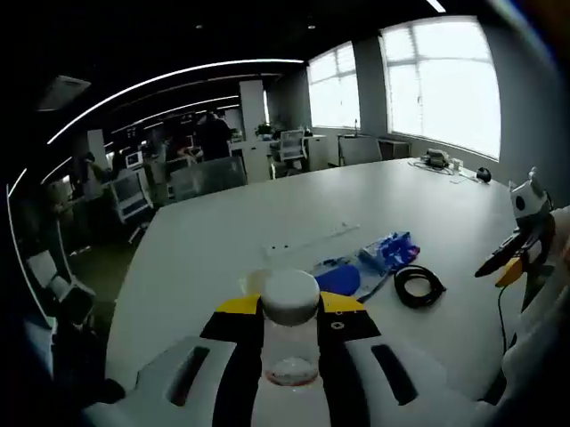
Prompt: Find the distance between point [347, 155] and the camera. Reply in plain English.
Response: The depth of point [347, 155] is 1.42 meters.

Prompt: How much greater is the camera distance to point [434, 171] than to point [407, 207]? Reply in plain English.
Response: The difference in camera distance, point [434, 171] minus point [407, 207], is 0.42 meters.

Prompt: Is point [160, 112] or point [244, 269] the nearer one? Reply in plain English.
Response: Of point [160, 112] and point [244, 269], the lower depth value goes to point [244, 269].

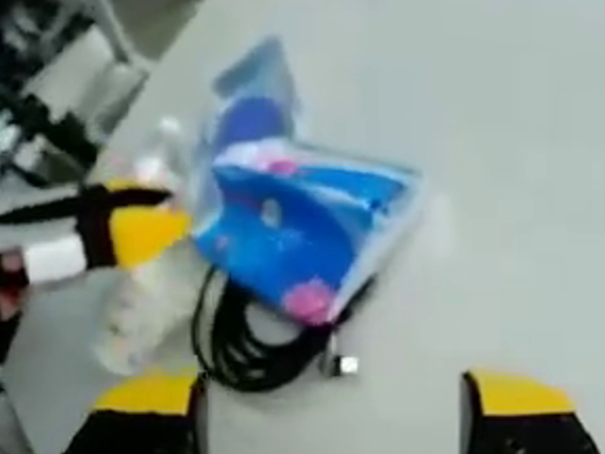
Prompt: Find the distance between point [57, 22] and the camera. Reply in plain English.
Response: The depth of point [57, 22] is 3.79 meters.

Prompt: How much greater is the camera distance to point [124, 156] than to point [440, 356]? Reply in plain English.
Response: The difference in camera distance, point [124, 156] minus point [440, 356], is 0.38 meters.

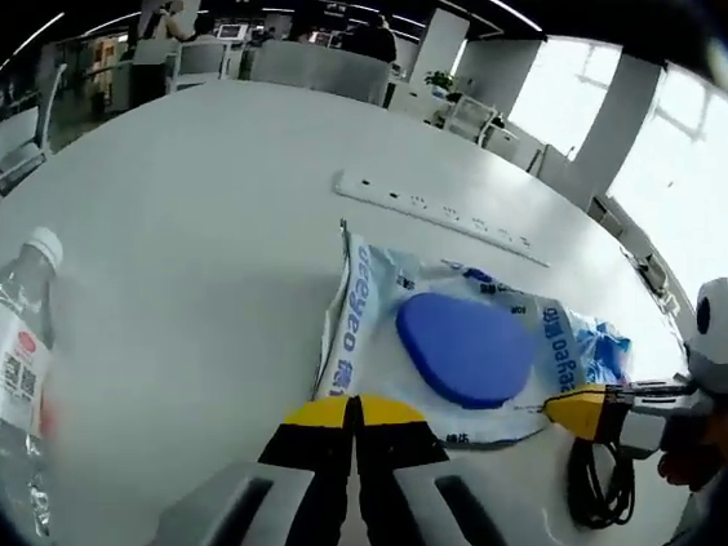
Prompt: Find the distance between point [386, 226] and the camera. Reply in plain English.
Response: The depth of point [386, 226] is 0.24 meters.

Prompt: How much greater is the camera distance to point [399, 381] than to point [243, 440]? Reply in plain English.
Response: The difference in camera distance, point [399, 381] minus point [243, 440], is 0.04 meters.

